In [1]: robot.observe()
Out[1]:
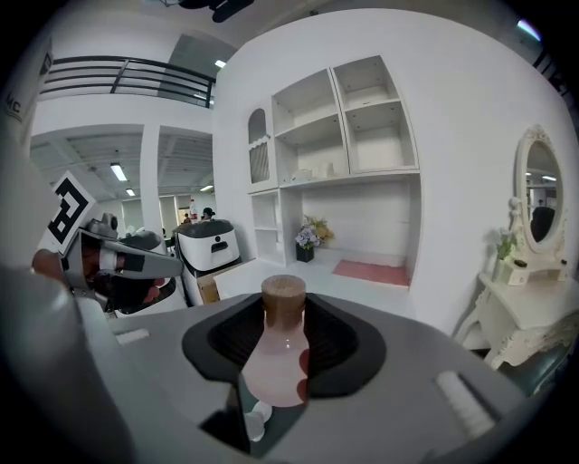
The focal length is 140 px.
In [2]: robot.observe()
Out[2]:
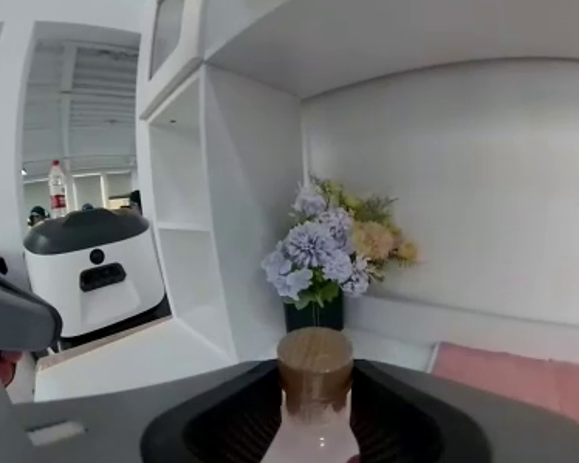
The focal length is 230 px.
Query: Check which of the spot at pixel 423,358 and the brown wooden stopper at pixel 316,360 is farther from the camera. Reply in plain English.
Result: Between the spot at pixel 423,358 and the brown wooden stopper at pixel 316,360, the more distant from the lens is the spot at pixel 423,358.
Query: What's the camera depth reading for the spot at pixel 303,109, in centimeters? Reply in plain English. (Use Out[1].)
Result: The estimated depth of the spot at pixel 303,109 from the camera is 78.8 cm.
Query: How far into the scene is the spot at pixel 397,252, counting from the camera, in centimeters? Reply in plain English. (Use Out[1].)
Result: Measured from the camera, the spot at pixel 397,252 is 65.5 cm away.
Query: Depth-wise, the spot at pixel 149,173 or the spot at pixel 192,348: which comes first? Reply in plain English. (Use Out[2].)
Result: Looking at the spot at pixel 149,173 and the spot at pixel 192,348, what sits nearer the lens is the spot at pixel 192,348.
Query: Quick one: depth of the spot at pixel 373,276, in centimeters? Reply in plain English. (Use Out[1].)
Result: The distance between the lens and the spot at pixel 373,276 is 61.4 cm.
